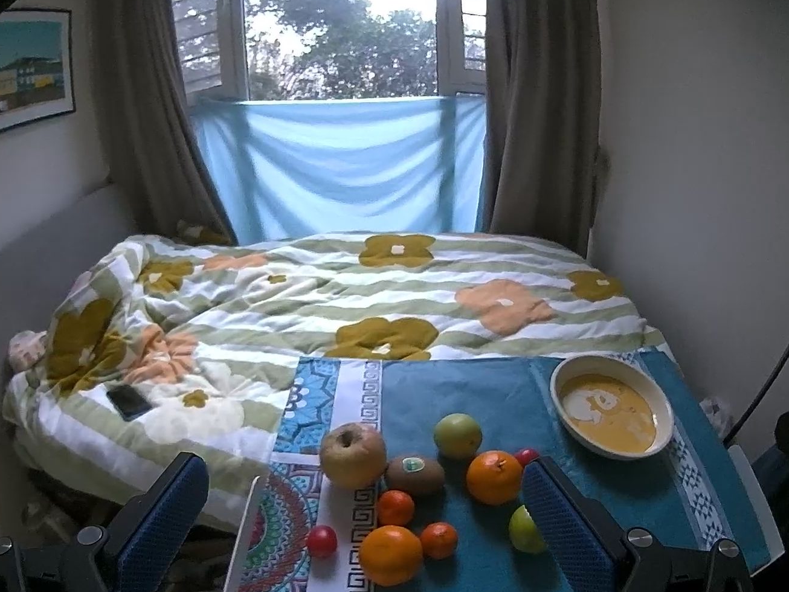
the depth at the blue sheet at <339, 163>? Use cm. 152.3 centimeters
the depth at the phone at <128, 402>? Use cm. 76.3 centimeters
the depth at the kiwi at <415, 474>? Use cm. 36.4 centimeters
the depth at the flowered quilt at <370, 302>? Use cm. 106.6 centimeters
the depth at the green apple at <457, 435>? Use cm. 39.4 centimeters
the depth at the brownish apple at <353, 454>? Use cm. 35.8 centimeters
